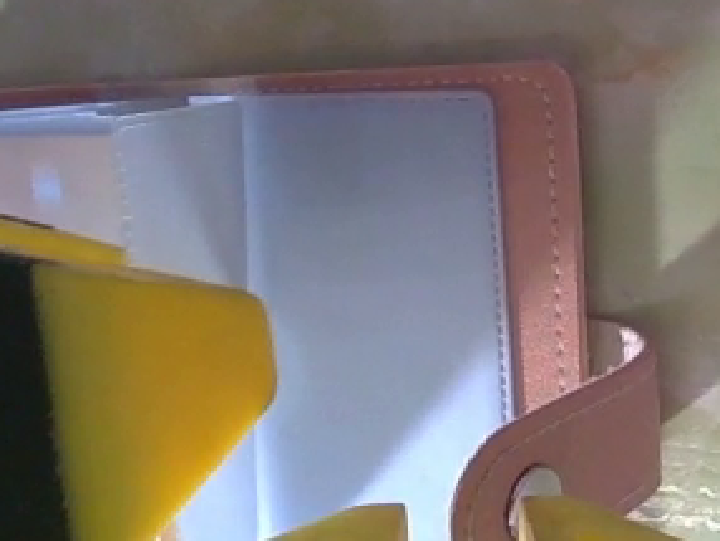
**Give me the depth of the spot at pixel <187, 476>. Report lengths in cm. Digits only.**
11.8

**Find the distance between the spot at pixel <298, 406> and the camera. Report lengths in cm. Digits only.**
17.8

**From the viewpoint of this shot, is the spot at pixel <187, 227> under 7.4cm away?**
nope

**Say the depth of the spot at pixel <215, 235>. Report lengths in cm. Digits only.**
18.0

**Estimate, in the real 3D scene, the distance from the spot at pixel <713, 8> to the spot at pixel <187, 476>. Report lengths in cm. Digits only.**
9.4

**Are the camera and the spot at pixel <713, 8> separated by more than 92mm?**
yep

